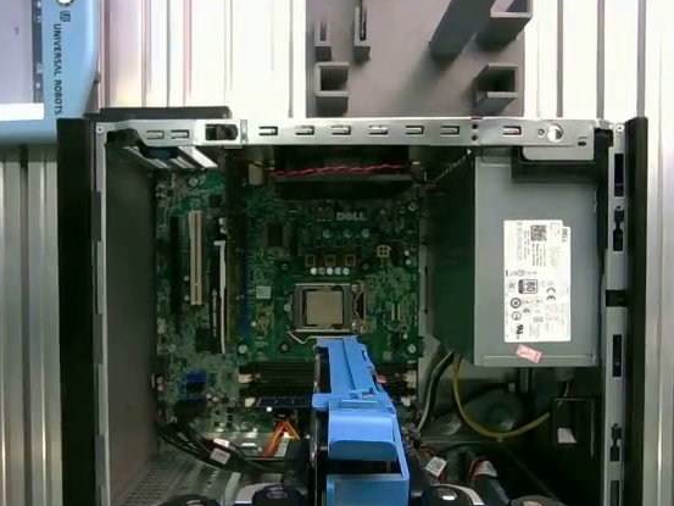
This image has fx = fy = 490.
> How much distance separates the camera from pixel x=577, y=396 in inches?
Depth: 12.6 in.
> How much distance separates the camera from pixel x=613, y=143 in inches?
Depth: 12.0 in.
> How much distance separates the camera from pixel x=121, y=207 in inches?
Depth: 14.0 in.
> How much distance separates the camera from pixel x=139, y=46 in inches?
Depth: 18.0 in.
